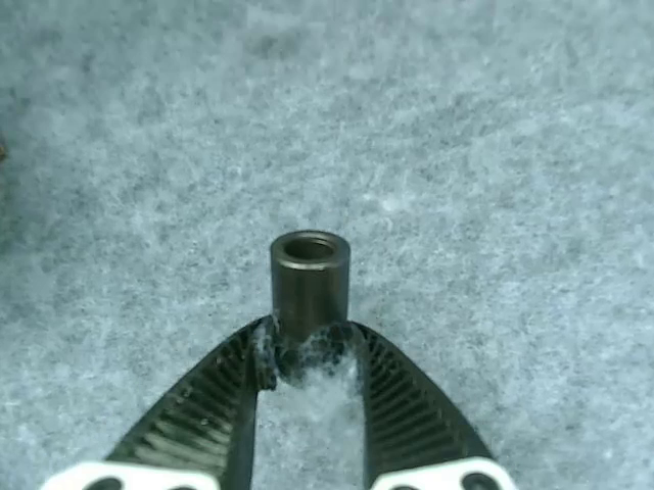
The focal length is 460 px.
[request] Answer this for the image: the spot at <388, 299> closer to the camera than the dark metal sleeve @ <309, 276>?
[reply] no
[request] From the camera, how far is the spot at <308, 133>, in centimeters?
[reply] 13.0 centimeters
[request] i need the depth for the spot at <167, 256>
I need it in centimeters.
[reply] 13.8 centimeters
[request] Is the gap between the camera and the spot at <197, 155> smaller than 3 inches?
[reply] no
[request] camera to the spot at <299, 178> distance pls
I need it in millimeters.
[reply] 132 millimeters
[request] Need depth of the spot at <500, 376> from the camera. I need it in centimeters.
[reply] 13.8 centimeters
